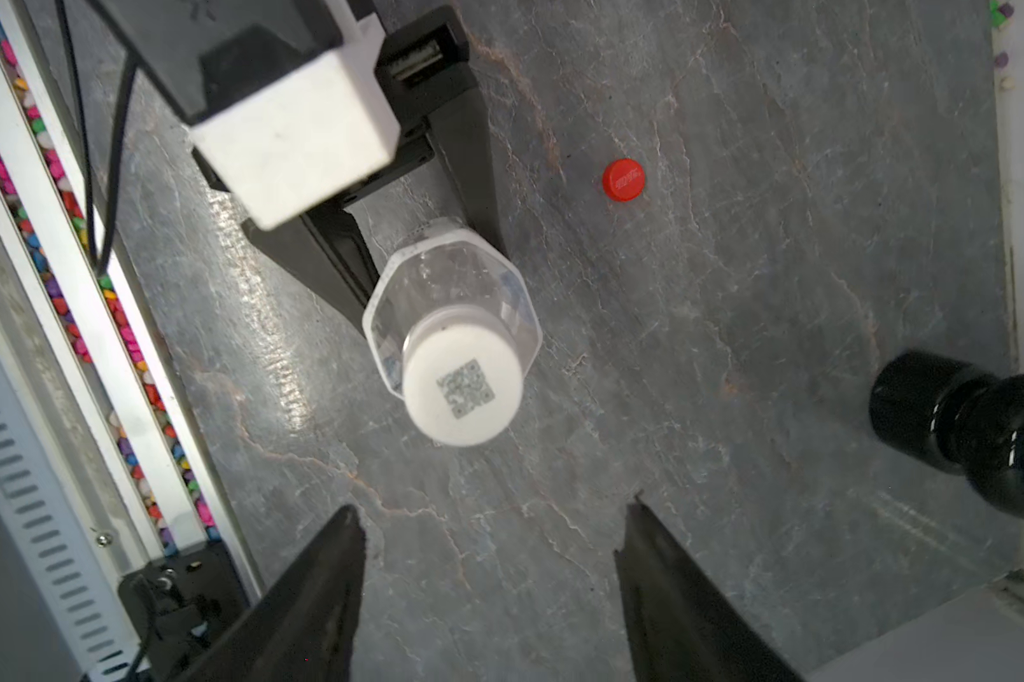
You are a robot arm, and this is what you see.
[INFO] camera depth of the small round white plastic cap seen at (462, 381): 4.0 inches.
[INFO] the small round white plastic cap seen at (462, 381) breadth: 1.1 inches.
[INFO] the shorter bottle seen at (450, 320) or the red cap seen at (624, 182) nearer camera: The shorter bottle.
